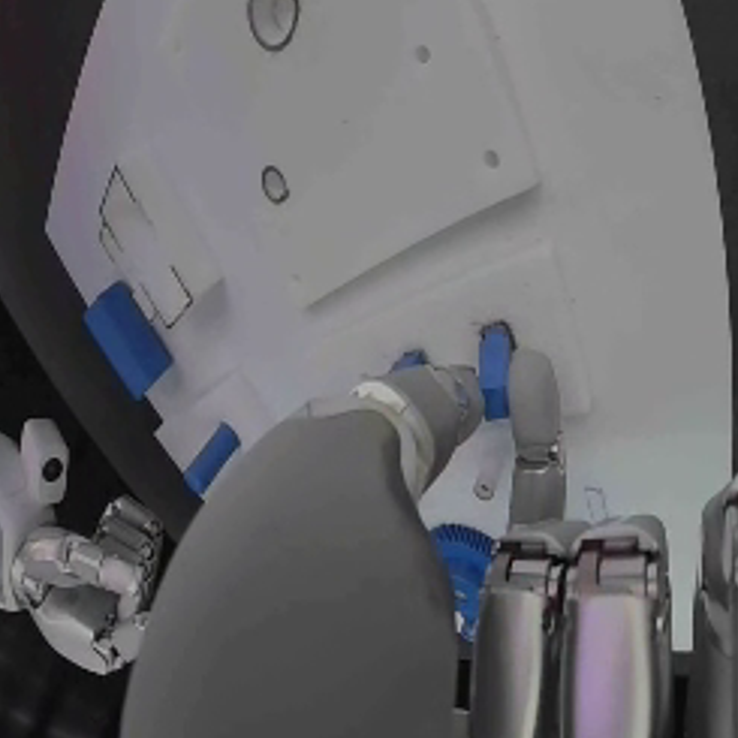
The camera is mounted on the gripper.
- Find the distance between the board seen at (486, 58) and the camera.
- 101 mm
